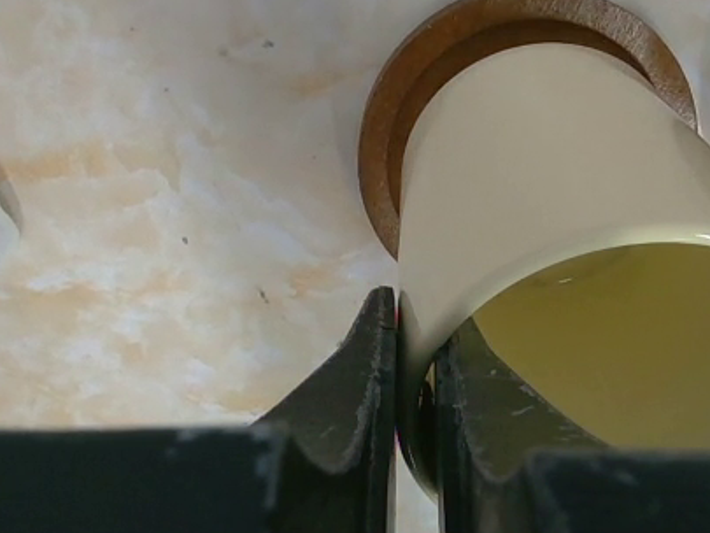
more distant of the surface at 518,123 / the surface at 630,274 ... surface at 630,274
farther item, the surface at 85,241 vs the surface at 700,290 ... surface at 85,241
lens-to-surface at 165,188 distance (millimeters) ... 239
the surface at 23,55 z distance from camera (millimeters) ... 220
